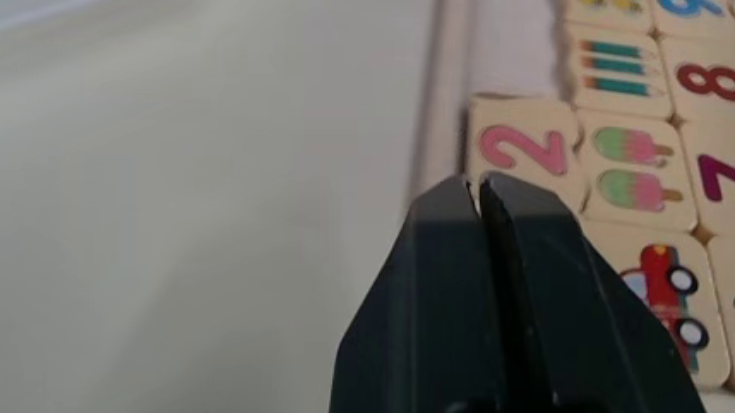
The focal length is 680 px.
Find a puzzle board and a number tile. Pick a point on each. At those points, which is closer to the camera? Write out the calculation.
Puzzle board: pixel (650, 65), depth ≈ 19.3 cm
Number tile: pixel (525, 139), depth ≈ 16.9 cm
Depths: 16.9 < 19.3
Closer to the camera: number tile
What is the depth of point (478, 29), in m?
0.202
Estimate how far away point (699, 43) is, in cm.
20.2
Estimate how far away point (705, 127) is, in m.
0.178
